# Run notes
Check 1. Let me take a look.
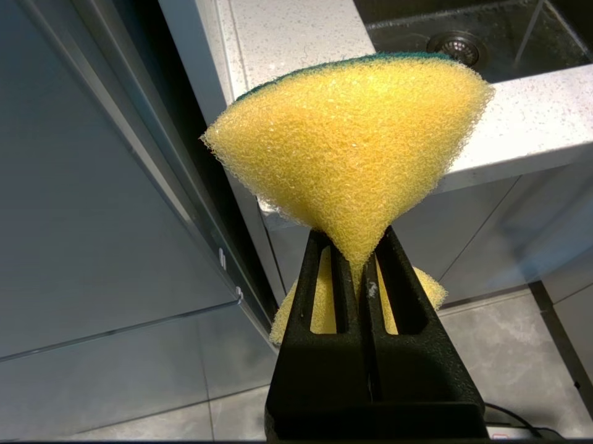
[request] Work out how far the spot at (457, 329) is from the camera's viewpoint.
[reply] 42.3 inches
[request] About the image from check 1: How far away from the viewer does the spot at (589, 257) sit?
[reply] 32.0 inches
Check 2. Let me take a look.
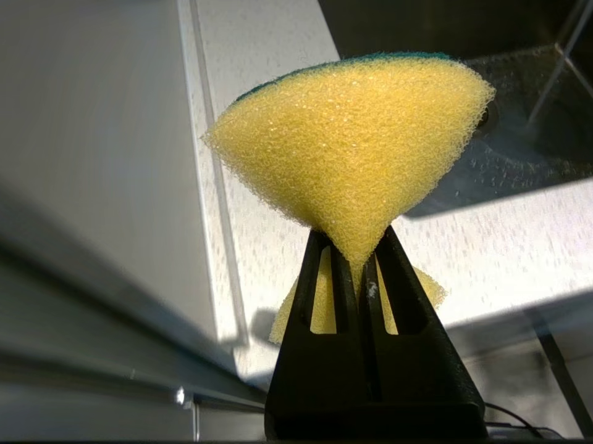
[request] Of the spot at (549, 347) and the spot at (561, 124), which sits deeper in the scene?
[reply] The spot at (549, 347)
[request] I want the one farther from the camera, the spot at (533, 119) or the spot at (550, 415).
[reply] The spot at (550, 415)
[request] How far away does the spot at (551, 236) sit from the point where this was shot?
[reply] 13.5 inches
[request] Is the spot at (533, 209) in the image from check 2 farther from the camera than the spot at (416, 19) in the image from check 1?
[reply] No
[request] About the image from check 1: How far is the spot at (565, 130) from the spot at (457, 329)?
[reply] 31.7 inches
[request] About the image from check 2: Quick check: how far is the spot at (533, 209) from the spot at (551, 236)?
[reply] 1.1 inches
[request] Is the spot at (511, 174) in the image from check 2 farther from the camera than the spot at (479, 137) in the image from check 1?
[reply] Yes
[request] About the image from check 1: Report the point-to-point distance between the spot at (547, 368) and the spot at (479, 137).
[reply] 35.6 inches
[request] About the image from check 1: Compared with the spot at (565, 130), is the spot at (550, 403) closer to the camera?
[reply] No
